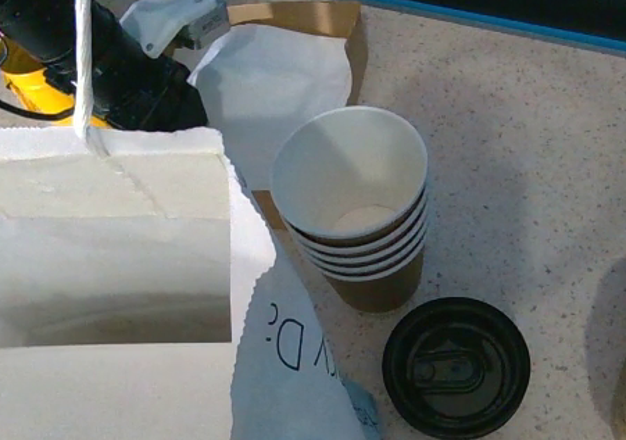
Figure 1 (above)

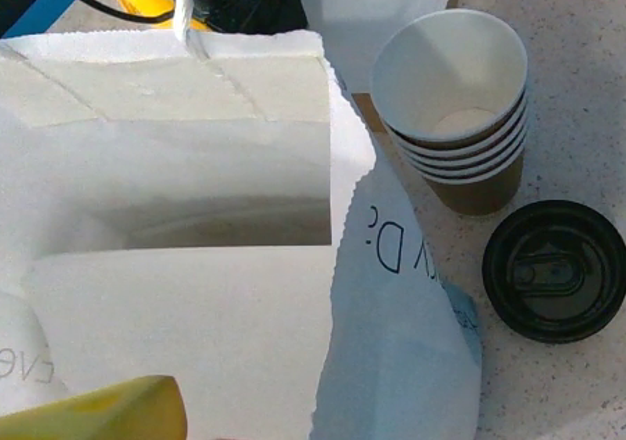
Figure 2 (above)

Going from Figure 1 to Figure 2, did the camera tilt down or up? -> down
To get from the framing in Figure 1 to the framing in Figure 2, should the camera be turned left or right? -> left
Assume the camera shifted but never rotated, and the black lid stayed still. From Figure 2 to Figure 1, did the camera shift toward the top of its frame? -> yes
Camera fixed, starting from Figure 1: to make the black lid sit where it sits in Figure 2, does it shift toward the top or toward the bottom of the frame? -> toward the top
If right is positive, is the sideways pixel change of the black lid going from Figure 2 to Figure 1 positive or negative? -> negative
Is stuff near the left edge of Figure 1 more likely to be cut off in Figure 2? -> no
